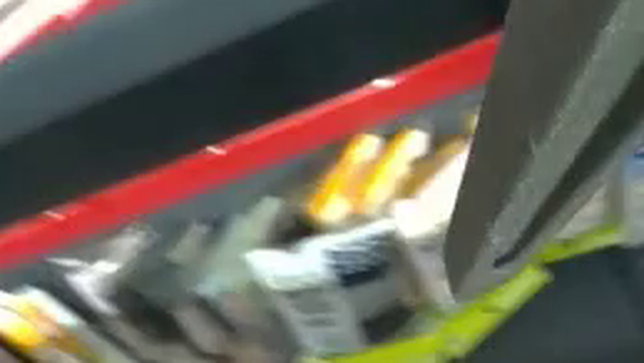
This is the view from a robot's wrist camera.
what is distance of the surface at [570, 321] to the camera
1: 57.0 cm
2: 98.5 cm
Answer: 2
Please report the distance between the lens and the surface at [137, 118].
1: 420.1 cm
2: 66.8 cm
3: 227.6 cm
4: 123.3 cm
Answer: 4
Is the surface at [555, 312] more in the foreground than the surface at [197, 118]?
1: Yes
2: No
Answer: 1
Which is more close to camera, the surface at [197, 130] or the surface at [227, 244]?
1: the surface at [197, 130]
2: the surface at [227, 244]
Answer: 2
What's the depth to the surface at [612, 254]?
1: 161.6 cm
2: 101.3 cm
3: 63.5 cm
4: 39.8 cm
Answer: 2
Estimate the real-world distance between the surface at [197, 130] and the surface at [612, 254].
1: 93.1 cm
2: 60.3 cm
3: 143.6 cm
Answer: 2
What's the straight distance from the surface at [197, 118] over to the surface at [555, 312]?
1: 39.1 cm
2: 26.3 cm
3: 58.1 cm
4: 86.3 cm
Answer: 3
